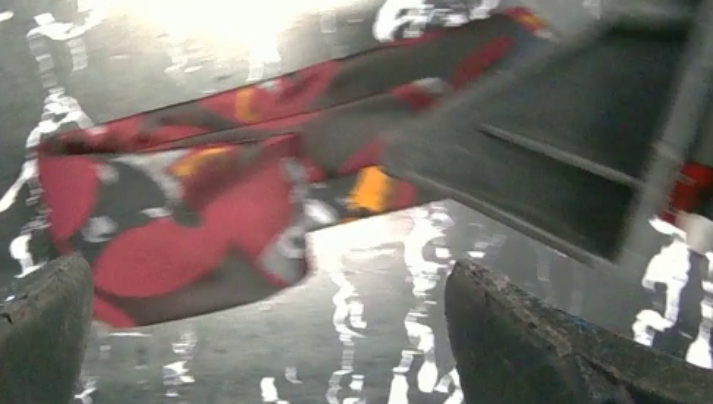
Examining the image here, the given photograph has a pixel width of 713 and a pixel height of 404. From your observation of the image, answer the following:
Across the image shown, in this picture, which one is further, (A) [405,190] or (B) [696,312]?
(B) [696,312]

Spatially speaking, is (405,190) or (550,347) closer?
(550,347)

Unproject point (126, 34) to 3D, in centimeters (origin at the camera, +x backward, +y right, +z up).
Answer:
(-24.6, -9.3, 6.8)

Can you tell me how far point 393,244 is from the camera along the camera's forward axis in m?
0.303

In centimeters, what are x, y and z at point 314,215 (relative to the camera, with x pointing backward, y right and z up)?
(-28.7, -2.0, -0.6)

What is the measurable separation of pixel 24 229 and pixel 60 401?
0.485ft

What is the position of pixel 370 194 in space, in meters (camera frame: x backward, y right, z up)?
(-0.290, 0.005, 0.003)

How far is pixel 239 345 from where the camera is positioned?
0.287m

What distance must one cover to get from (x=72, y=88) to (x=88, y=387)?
0.424 feet

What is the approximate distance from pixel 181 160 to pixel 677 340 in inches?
11.74

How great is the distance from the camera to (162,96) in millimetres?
255

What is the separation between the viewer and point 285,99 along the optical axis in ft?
0.891

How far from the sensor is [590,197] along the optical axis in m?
0.178

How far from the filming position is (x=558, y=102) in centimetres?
17.5

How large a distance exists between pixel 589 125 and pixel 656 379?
4.00 inches

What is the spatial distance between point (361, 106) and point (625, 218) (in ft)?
0.439

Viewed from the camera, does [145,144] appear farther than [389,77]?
No

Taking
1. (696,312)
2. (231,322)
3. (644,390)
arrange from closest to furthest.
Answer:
(644,390), (231,322), (696,312)

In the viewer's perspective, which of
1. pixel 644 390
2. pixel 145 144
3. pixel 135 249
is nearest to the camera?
pixel 644 390

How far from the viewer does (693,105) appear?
151 millimetres

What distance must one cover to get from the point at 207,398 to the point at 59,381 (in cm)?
17.3

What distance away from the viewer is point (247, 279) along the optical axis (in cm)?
22.1

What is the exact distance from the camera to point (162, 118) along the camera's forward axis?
10.10 inches
